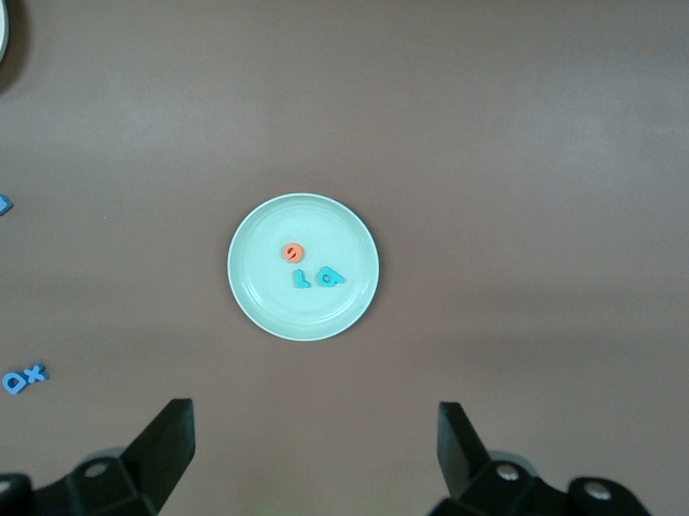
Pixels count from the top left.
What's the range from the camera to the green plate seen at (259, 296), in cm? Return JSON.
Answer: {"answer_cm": 57.0}
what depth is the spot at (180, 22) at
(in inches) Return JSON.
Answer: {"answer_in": 20.5}
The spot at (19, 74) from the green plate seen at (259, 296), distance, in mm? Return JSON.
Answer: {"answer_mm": 423}
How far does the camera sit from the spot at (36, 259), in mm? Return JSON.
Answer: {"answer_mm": 578}
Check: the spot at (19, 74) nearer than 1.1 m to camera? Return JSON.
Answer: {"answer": true}
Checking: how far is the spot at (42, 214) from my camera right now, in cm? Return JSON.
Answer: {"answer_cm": 56.7}
